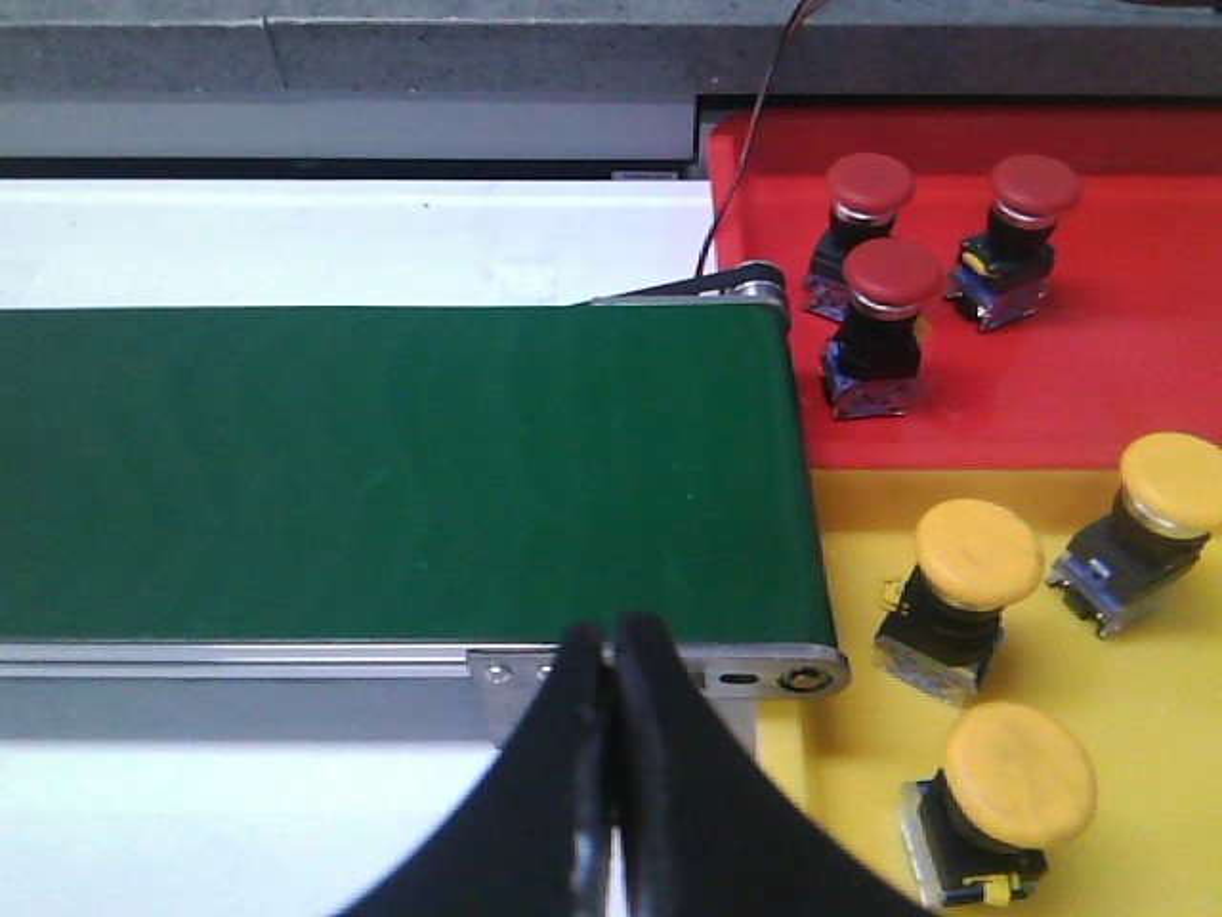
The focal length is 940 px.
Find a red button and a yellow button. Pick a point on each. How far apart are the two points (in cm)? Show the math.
Red button: pixel (871, 182), depth: about 41.1 cm
Yellow button: pixel (1020, 774), depth: about 24.4 cm
Offset across the image: about 19.8 cm
Depth offset = 41.1 - 24.4 = 16.7 cm
Total distance = sqrt(offset across the image^2 + depth offset^2) = sqrt(19.8^2 + 16.7^2) = 25.9 cm
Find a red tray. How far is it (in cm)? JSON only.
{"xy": [1117, 358], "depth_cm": 44.4}
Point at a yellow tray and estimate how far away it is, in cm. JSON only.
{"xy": [1138, 692], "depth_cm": 33.8}
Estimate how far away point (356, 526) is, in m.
0.311
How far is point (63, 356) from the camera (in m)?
0.365
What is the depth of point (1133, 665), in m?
0.345
